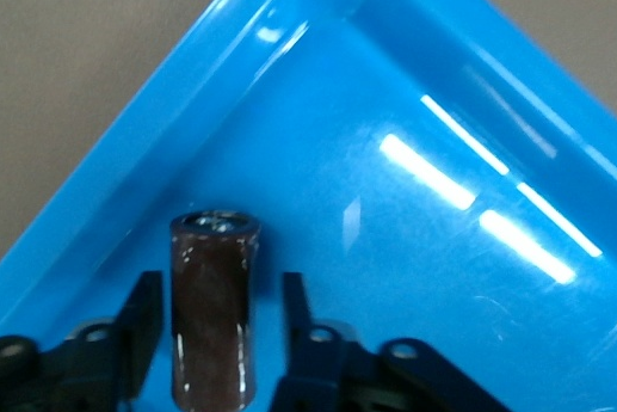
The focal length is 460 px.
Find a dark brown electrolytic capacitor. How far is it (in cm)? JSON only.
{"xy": [214, 308], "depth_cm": 13.7}
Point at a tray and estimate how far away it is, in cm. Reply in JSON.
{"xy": [437, 265], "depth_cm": 16.6}
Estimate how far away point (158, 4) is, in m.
0.16
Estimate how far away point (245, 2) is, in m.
0.13
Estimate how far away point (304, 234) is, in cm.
16.7
